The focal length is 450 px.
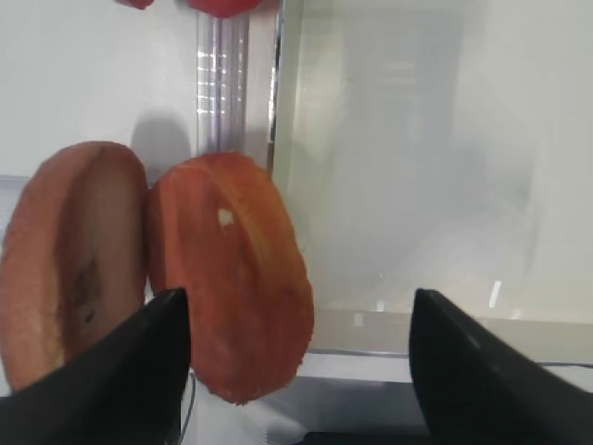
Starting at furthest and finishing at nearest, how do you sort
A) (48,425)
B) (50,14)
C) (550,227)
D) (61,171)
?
(550,227)
(50,14)
(61,171)
(48,425)

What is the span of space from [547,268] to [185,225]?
7.07 inches

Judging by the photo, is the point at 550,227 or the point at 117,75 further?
the point at 550,227

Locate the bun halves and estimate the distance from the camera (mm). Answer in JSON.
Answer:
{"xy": [153, 269], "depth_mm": 193}

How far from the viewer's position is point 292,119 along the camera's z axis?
0.21 meters

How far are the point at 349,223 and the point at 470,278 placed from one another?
0.07 m

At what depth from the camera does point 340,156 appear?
0.700 ft

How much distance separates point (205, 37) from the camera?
0.645 feet

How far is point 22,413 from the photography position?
0.06m

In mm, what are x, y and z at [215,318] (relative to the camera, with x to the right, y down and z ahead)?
(-29, 41, 160)

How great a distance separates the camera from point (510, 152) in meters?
0.21

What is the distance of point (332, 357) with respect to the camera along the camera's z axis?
246mm

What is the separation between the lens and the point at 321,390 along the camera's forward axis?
10.19 inches

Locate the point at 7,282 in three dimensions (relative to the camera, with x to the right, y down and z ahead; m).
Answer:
(-0.078, 0.022, 0.123)

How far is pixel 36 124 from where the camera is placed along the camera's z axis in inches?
8.11

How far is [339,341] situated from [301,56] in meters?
0.14

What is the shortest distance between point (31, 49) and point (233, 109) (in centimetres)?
8.9

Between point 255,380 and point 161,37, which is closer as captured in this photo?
point 255,380
